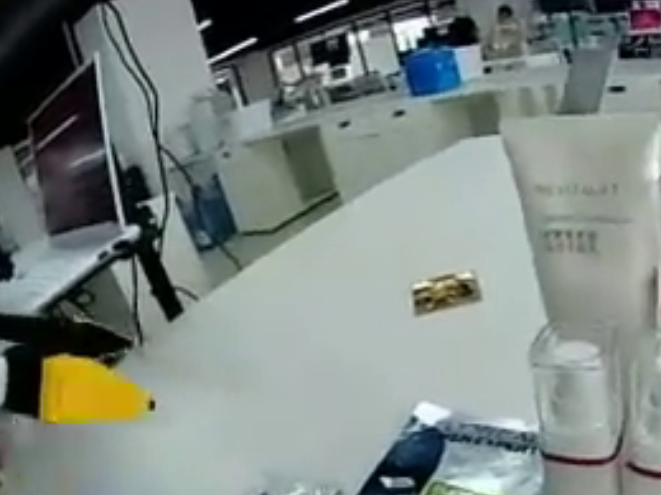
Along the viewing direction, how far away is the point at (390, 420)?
0.345 m
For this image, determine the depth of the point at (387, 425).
0.342 m
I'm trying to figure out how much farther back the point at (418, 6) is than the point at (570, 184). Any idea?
5.179 m
